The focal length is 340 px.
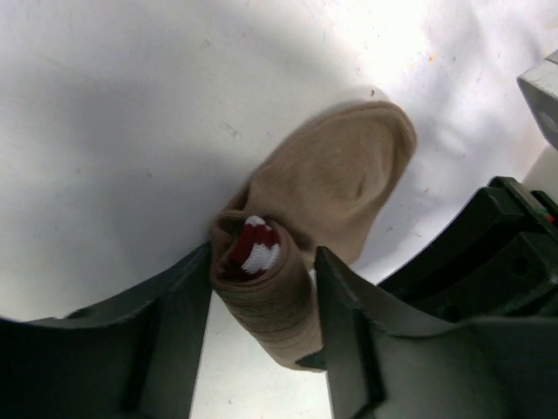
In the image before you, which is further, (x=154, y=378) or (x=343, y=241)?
(x=343, y=241)

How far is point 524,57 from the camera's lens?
23.3 centimetres

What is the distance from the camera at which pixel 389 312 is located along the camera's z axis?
78mm

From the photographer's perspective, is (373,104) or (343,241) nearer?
(373,104)

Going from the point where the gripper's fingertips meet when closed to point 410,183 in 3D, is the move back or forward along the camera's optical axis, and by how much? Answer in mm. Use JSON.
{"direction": "forward", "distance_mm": 75}

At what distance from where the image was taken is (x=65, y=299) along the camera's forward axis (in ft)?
0.41

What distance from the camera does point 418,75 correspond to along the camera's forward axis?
17.9cm

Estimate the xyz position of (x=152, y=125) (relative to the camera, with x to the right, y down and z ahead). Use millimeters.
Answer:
(-42, -29, 114)

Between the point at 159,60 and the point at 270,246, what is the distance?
7.7 centimetres

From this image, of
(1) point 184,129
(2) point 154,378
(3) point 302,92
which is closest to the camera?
(2) point 154,378

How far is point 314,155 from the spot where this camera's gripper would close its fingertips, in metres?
0.05

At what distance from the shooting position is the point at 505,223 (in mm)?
136

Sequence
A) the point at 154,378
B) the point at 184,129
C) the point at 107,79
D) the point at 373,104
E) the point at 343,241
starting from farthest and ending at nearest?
the point at 343,241, the point at 373,104, the point at 184,129, the point at 107,79, the point at 154,378

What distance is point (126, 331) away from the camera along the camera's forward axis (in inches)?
2.55

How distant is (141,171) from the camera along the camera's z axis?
0.12 m

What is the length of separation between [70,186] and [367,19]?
133 millimetres

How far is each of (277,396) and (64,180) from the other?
22.0 centimetres

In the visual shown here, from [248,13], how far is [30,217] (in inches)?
3.81

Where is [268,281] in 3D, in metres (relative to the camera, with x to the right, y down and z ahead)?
(-0.004, 0.027, 0.133)

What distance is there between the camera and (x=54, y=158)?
0.334 feet

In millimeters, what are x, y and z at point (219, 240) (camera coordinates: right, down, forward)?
(-24, 12, 142)

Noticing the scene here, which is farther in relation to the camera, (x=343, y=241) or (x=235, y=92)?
(x=343, y=241)

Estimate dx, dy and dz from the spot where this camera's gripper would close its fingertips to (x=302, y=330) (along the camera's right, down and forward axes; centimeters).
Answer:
(1.7, 3.5, 0.3)

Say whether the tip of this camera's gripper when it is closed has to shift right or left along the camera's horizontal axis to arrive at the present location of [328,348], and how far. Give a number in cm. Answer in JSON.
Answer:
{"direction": "right", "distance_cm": 2.2}

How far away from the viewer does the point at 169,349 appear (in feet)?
0.29

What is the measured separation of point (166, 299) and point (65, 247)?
5.4cm

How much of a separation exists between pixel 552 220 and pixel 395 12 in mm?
109
